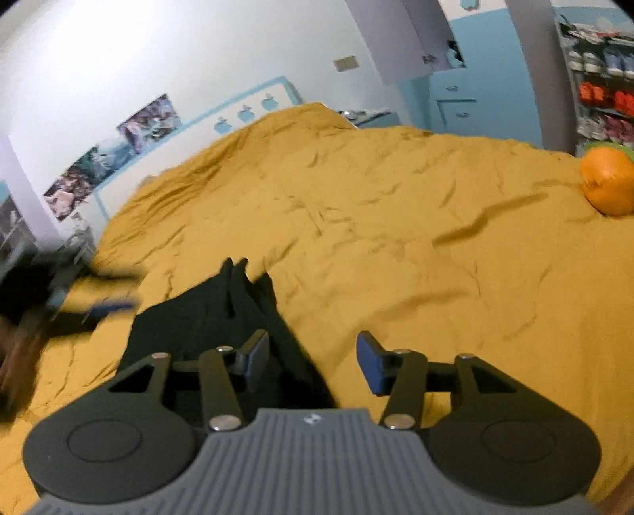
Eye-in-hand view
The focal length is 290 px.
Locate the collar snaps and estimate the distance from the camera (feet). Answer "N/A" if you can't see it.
N/A
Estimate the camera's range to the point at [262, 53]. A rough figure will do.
Close to 6 feet.
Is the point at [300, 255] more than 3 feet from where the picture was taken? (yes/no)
No.
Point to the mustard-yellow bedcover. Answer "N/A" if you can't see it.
[396, 245]
